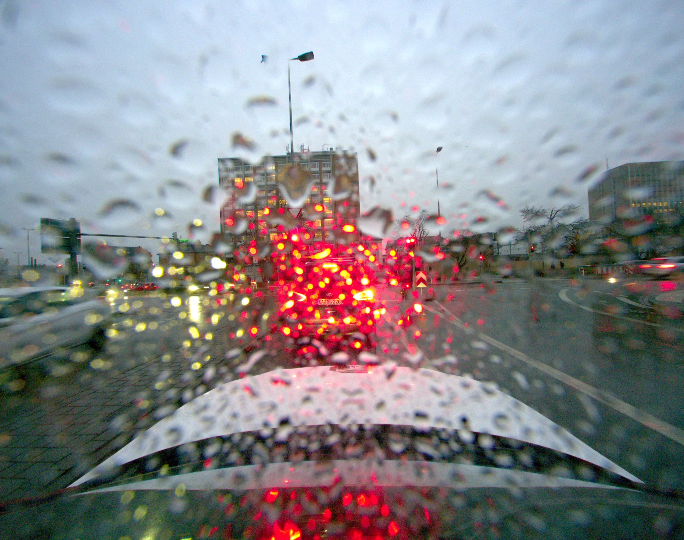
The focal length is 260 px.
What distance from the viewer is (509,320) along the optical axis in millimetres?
7251

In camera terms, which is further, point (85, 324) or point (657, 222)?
point (657, 222)

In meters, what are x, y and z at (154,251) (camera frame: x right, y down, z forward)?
(-38.68, -3.46, 51.39)

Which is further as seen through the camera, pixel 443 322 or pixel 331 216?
pixel 331 216

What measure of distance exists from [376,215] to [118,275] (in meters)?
78.1

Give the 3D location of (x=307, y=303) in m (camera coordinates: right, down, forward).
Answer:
(-0.74, 0.64, 4.79)

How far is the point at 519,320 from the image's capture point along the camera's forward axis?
7049 mm

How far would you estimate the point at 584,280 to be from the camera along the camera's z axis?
2233cm

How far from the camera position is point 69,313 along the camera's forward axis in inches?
193

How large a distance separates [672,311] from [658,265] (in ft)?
44.1

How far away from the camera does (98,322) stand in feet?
18.4

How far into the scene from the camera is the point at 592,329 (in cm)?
610

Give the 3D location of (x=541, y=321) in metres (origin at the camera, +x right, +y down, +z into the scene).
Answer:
(5.28, 1.42, 6.94)

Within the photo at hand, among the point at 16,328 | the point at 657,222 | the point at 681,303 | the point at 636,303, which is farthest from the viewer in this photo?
the point at 657,222

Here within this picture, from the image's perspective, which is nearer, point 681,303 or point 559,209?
point 681,303

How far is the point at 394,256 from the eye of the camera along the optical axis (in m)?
12.7

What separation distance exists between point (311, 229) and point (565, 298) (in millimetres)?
11723

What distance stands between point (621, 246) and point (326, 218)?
239 ft

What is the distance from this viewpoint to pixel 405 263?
1262cm

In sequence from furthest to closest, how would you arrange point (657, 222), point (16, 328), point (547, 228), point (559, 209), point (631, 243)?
1. point (631, 243)
2. point (657, 222)
3. point (559, 209)
4. point (547, 228)
5. point (16, 328)

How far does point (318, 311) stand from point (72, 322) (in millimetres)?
4765

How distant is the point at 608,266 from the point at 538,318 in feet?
73.6

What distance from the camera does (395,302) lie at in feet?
41.4
